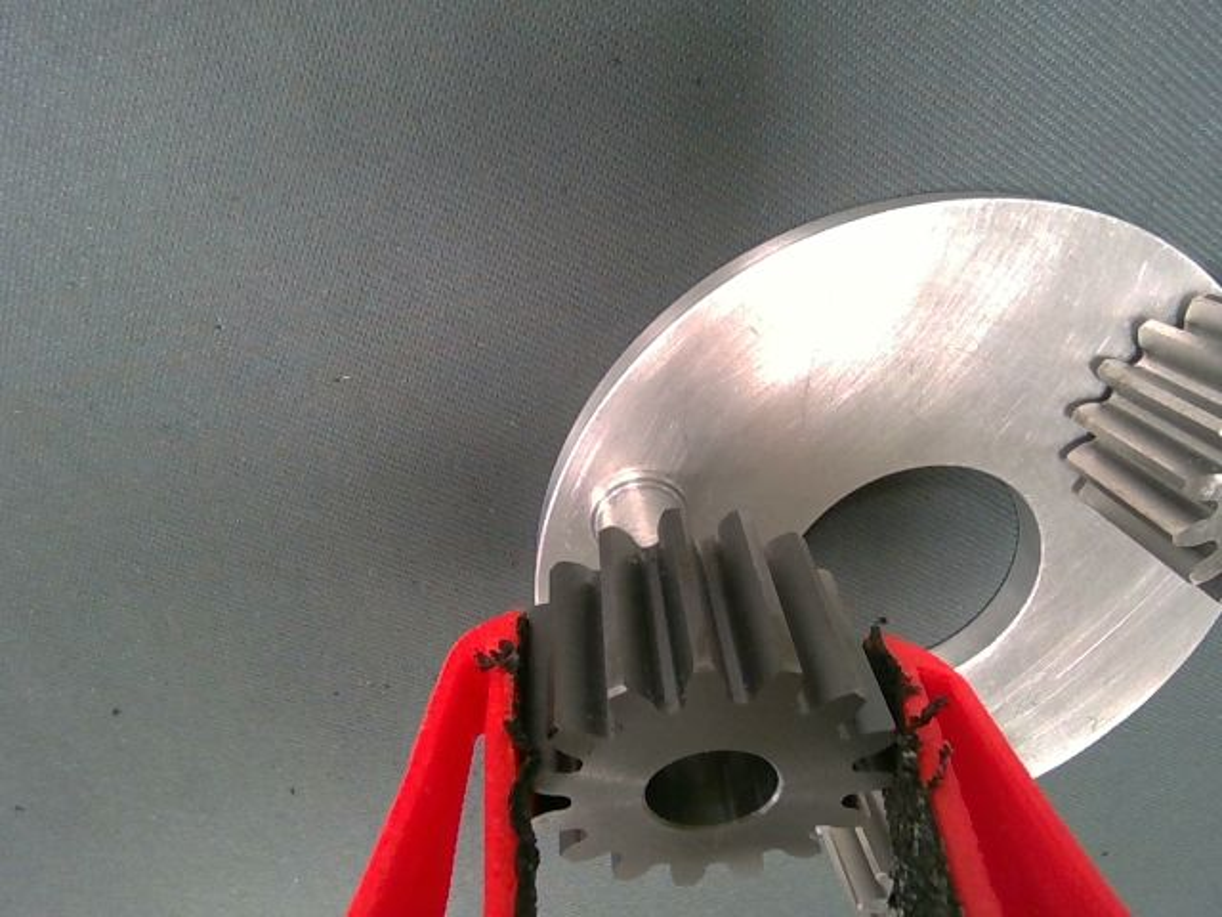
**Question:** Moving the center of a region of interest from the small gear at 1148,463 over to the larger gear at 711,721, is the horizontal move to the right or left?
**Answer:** left

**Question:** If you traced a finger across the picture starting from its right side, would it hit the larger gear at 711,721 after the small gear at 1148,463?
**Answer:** yes

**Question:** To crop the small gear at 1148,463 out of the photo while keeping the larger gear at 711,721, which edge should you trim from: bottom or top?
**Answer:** top

